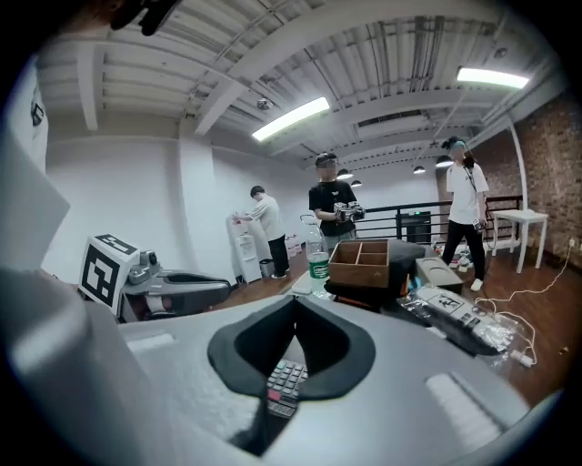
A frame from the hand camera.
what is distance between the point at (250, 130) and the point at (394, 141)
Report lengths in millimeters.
3819mm.
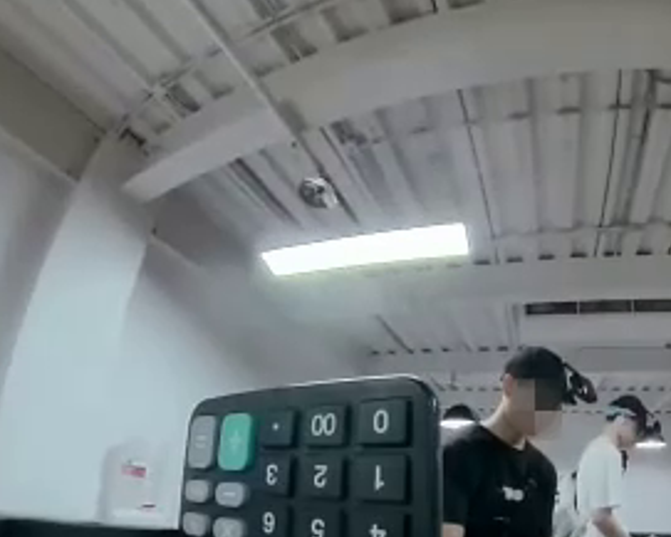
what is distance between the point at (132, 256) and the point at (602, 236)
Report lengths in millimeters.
3087mm.
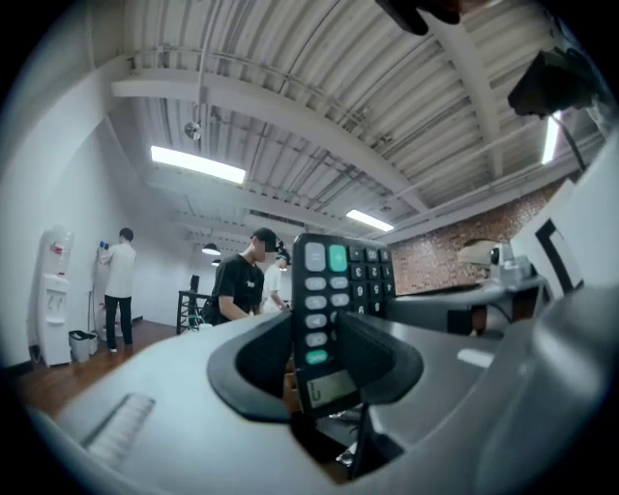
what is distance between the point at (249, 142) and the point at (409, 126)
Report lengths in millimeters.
2112mm.
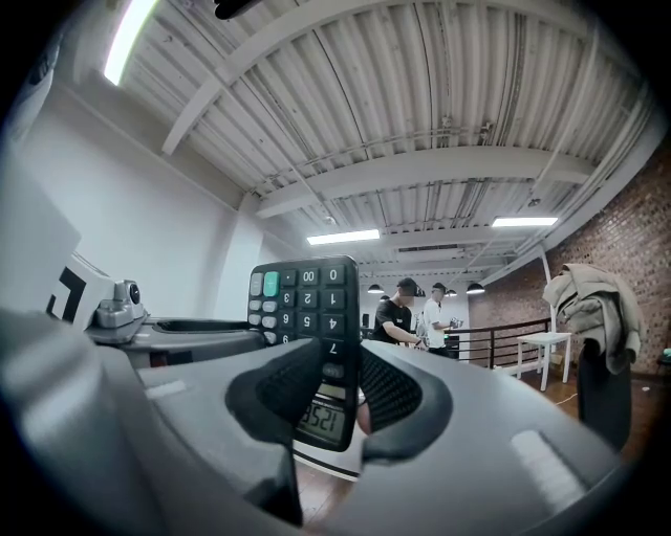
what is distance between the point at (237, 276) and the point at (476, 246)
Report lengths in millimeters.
5011mm.
